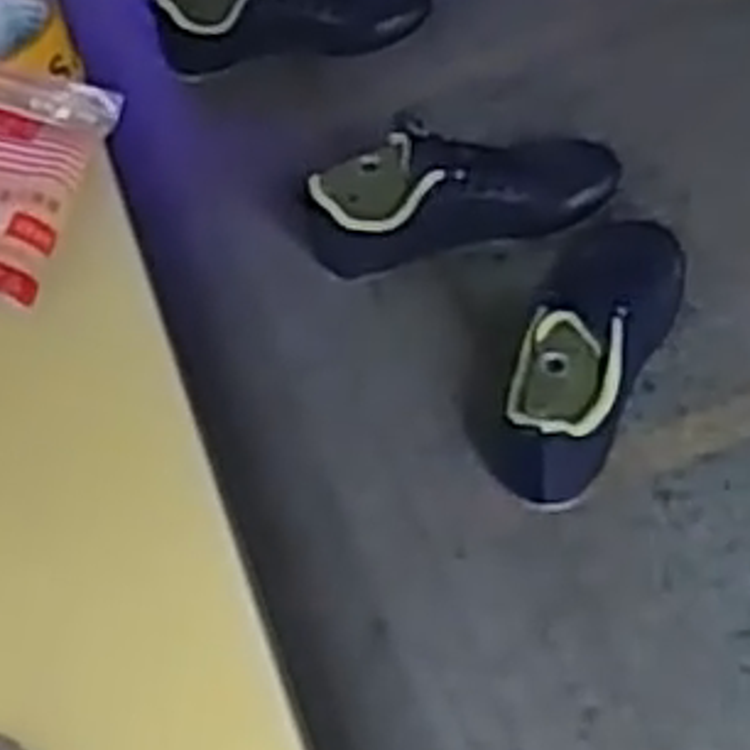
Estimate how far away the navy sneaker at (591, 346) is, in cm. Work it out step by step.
Opposite edges: (653, 220), (516, 498)
Physical span across the line of sight ≈ 17.2 cm
Span in pixels = √((653 - 516)² + (498 - 220)²) = 310 px
Focal length ≈ 1520 px
Distance = focal length × physical span / span in pixels = 1520 × 17.2 / 310 = 84.3 cm
